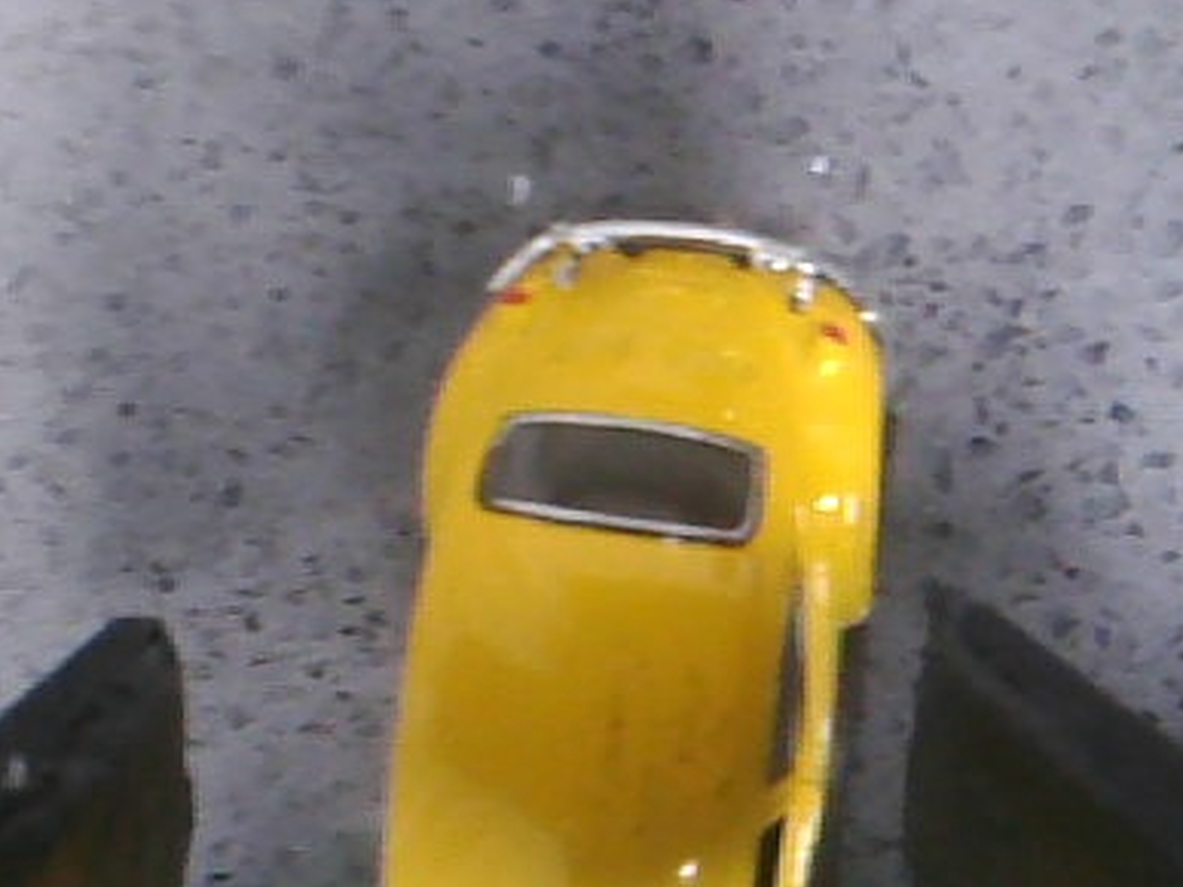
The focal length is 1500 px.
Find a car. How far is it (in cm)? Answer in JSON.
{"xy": [658, 423], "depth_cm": 13.6}
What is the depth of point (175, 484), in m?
0.184
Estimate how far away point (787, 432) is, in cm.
13.5
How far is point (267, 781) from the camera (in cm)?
18.3
